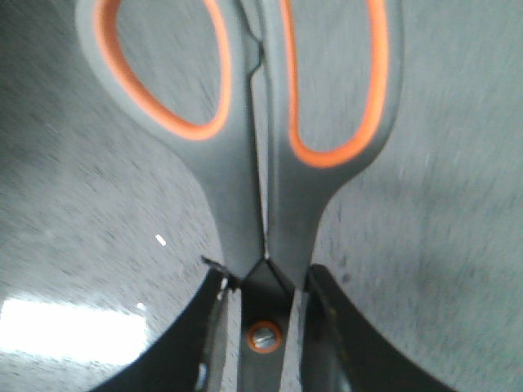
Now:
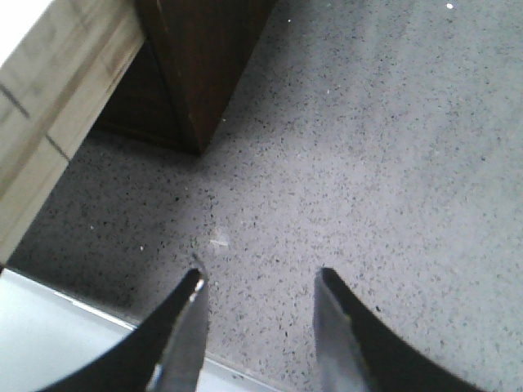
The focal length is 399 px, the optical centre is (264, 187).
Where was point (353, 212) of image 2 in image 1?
[110, 257]
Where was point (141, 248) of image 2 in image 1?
out of view
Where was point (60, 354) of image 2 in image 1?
out of view
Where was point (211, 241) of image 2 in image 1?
out of view
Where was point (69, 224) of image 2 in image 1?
out of view
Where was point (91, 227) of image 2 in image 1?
out of view
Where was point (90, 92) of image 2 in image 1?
out of view
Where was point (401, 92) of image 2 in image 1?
hidden
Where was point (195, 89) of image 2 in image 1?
out of view
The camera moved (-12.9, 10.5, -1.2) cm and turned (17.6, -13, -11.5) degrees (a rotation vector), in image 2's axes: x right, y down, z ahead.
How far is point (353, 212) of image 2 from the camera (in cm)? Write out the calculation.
In image 1: (110, 257)
Lens distortion: small
With the camera's turn undone = (110, 257) rotated by (-17.6, 13, 11.5) degrees = (174, 359)
Disparity in x = 174 - 353 = -179 px
Pixels from centre = 174 - 264 = -90 px
Depth = (focal length · move right - pixels from centre · move ahead) / disparity = (399 · (-12.9) - (-90) · (-1.2)) / (-179) = (-5147.1 - 108) / (-179) = -5255.1 / (-179) = 29.4 cm
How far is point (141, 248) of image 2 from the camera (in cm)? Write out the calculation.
In image 1: out of view, so can't triangulate
Depth ≈ 28.9 cm
